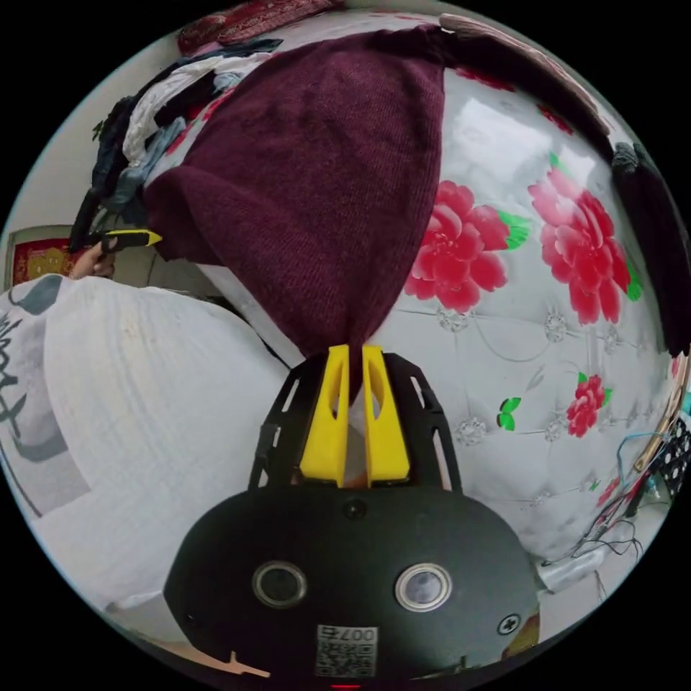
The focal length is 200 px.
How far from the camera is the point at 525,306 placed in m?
0.152

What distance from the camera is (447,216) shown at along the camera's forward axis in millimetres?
159

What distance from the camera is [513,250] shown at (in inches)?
5.76

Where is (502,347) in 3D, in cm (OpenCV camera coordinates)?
(15.4, -0.5, 16.5)

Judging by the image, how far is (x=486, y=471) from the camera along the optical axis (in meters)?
0.181

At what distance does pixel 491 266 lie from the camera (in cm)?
15.7

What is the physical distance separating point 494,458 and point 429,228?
10.27 inches

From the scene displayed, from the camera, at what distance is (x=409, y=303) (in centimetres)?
18.3

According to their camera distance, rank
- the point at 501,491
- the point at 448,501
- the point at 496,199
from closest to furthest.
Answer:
the point at 448,501
the point at 496,199
the point at 501,491

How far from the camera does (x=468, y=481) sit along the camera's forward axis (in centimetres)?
18.8

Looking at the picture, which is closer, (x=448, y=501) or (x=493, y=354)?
(x=448, y=501)

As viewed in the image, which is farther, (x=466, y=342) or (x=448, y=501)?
(x=466, y=342)

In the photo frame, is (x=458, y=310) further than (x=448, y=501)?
Yes

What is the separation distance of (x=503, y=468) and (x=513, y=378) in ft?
0.377

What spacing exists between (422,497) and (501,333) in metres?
0.185

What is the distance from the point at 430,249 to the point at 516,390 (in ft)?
0.555

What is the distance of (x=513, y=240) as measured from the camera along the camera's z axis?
0.144m

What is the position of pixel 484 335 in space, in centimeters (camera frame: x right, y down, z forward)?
(13.3, -1.6, 16.8)

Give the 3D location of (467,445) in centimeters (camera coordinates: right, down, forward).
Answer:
(13.3, 10.3, 18.5)

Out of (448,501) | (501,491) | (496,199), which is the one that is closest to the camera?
(448,501)

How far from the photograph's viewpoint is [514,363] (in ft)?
0.533

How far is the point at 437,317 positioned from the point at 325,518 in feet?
0.594
